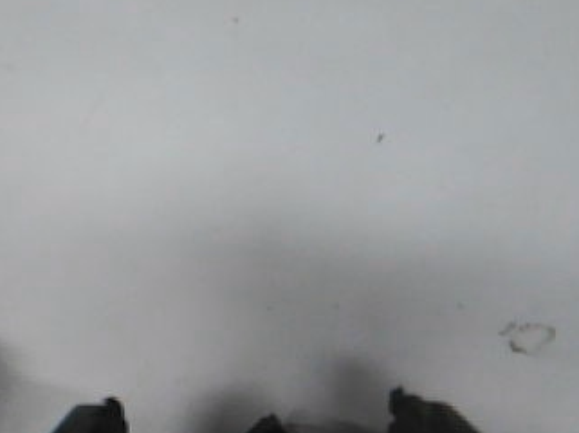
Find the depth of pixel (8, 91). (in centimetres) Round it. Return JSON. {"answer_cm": 18}
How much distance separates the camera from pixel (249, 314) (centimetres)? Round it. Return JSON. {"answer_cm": 17}
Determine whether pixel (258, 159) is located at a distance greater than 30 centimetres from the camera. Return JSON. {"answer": false}
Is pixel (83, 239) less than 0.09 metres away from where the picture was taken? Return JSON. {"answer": false}
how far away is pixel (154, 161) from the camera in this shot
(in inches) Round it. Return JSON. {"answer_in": 7}
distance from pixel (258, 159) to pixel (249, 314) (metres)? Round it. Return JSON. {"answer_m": 0.03}
